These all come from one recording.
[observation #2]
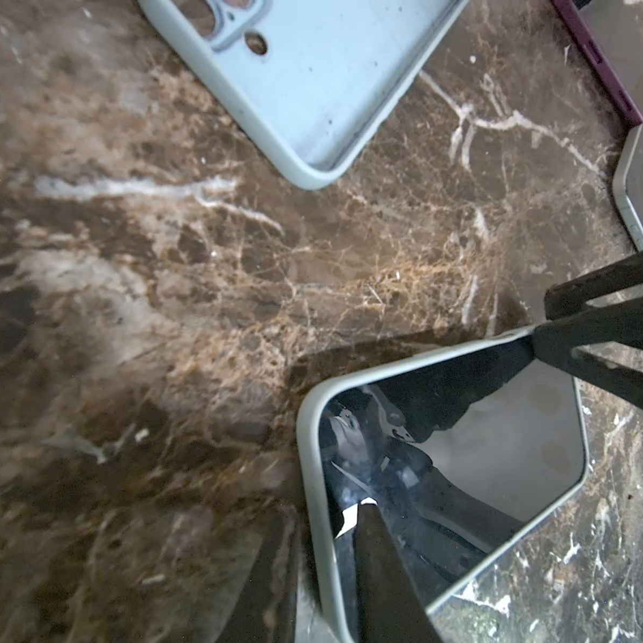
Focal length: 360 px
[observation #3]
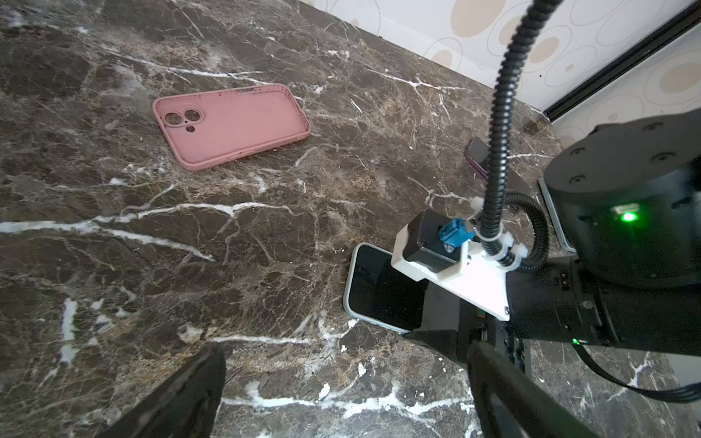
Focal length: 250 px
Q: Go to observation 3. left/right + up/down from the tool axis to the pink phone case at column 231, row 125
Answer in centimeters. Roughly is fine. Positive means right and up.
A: [-12, 5]
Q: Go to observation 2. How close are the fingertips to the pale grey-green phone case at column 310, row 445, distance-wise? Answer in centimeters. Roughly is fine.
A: 2
